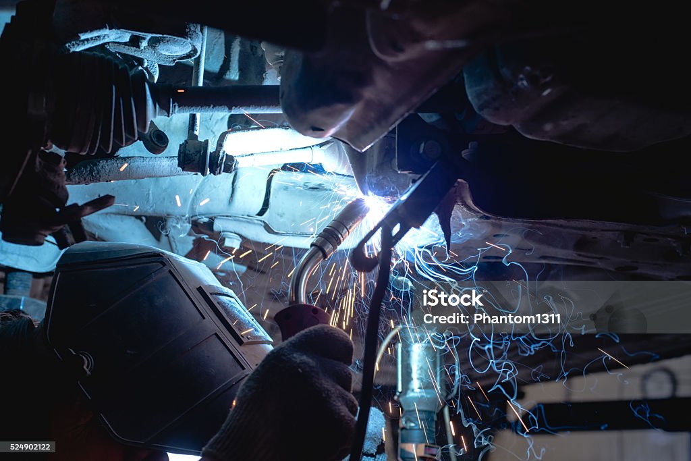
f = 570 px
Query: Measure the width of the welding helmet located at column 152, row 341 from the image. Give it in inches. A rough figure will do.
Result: approximately 8 in
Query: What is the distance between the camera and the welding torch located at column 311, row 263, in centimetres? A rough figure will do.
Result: approximately 61 cm
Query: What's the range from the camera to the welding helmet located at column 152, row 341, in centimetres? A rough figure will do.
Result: approximately 66 cm
